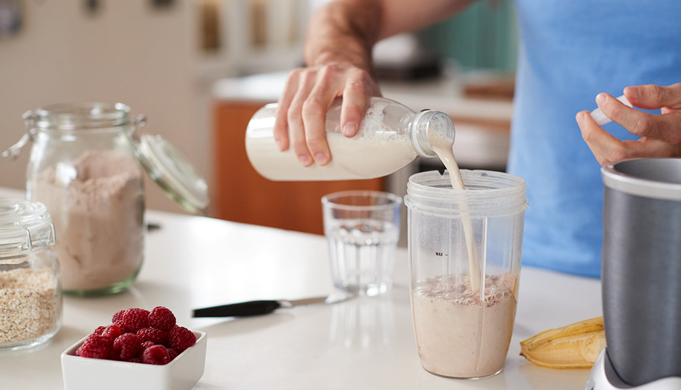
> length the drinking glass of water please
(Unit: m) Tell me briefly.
Estimated 0.112 m.
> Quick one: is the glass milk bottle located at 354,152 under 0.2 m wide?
Yes
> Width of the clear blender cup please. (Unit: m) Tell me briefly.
0.092 m, roughly.
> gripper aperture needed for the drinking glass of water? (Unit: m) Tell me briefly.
0.077 m
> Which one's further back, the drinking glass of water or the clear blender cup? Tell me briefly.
The drinking glass of water.
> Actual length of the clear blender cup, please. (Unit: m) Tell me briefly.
0.174 m, roughly.
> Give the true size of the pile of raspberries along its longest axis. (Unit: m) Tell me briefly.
Probably 0.095 m.
